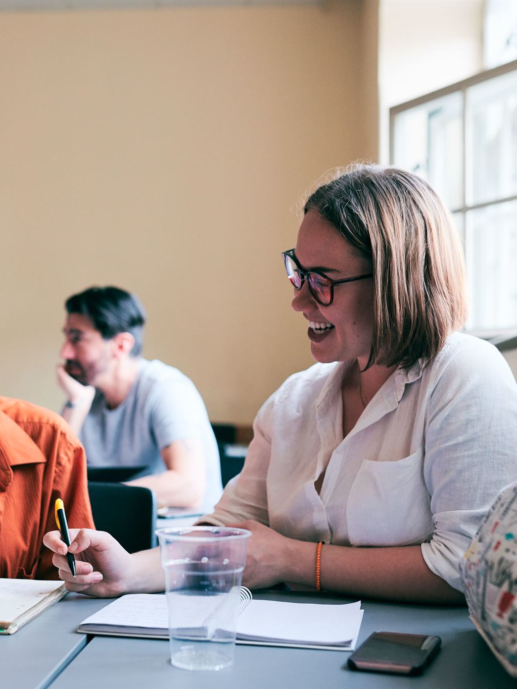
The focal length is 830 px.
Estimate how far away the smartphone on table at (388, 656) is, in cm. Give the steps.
Edges: (355, 650), (434, 657)
Actual size ~ 9.5 cm
Size in pixels = sqrt((434 - 355)**2 + (657 - 650)**2) = 79 px
Depth = focal length * actual size / size in pixels = 830 * 9.5 / 79 = 99.8 cm
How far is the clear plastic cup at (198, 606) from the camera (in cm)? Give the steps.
Edges: (203, 525), (203, 670)
Actual size ~ 17.0 cm
Size in pixels = 670 - 525 = 145 px
Depth = focal length * actual size / size in pixels = 830 * 17.0 / 145 = 97.3 cm
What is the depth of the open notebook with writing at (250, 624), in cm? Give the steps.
Edges: (85, 619), (359, 629)
Actual size ~ 37.6 cm
Size in pixels = sqrt((359 - 85)**2 + (629 - 619)**2) = 274 px
Depth = focal length * actual size / size in pixels = 830 * 37.6 / 274 = 113.9 cm
